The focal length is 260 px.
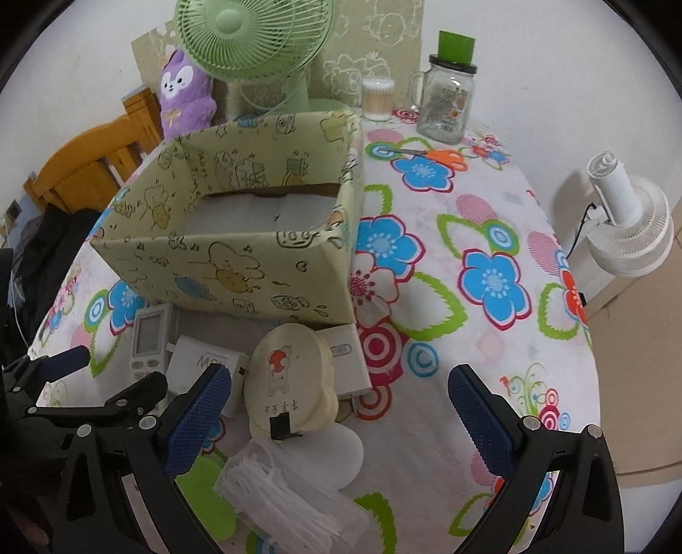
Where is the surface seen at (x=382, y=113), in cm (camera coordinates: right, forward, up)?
(7.5, 37.6, 30.8)

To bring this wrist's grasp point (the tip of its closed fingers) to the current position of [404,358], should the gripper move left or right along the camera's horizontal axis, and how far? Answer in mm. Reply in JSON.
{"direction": "right", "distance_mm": 47}

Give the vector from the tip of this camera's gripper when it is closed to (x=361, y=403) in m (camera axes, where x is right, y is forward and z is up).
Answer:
(0.014, 0.042, -0.041)

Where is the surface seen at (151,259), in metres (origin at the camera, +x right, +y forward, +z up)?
(-0.119, 0.135, 0.020)

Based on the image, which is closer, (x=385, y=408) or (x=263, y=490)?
(x=263, y=490)

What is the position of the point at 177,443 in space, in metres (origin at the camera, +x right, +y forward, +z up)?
(-0.051, 0.060, -0.047)

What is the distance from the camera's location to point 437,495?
132 millimetres

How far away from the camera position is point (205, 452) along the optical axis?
5.94 inches

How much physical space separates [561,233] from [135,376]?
103.3cm

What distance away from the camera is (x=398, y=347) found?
19.0 cm

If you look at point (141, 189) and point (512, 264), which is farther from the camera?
point (512, 264)

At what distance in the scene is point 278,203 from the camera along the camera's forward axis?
26.4 cm

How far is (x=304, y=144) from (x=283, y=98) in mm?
340

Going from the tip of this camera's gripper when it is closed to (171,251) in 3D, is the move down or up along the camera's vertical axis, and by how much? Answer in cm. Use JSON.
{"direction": "up", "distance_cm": 5.9}

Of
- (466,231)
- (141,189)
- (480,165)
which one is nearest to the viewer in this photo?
(141,189)

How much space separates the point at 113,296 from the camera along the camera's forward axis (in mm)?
224

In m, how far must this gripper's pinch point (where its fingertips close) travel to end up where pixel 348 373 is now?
0.033

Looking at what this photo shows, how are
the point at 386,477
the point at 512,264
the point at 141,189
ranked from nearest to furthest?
1. the point at 386,477
2. the point at 141,189
3. the point at 512,264

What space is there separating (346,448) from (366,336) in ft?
0.278

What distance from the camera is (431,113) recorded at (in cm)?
31.1

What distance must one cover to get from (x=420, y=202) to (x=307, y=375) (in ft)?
0.720

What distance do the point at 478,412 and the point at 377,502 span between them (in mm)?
114

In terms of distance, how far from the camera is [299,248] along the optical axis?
116 millimetres

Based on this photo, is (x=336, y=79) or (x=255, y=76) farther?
(x=336, y=79)

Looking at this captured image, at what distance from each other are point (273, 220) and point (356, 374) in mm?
174

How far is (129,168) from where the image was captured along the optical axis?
1.642ft

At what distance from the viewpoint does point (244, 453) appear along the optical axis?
0.433 feet
